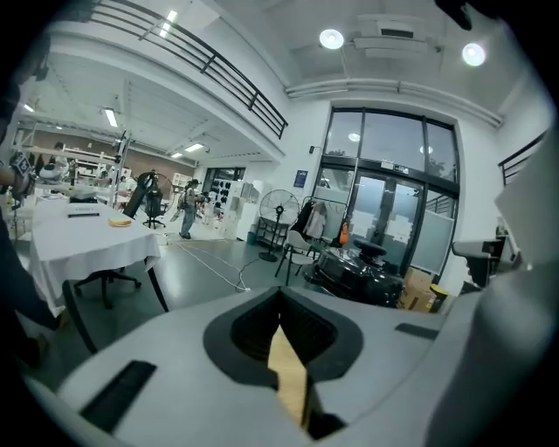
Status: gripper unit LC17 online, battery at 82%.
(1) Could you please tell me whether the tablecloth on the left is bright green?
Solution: No, the tablecloth is white.
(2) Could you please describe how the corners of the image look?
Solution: Dark and vignetted
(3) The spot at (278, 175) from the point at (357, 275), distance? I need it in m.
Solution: Straight line: 3.66 m.
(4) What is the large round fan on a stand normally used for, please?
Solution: Moving air to cool people
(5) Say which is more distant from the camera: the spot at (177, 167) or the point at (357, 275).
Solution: Looks like the spot at (177, 167).
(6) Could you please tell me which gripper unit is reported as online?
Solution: The gripper unit reported as online is LC17.
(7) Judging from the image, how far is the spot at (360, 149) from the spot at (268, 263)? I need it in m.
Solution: roughly 3.47 m
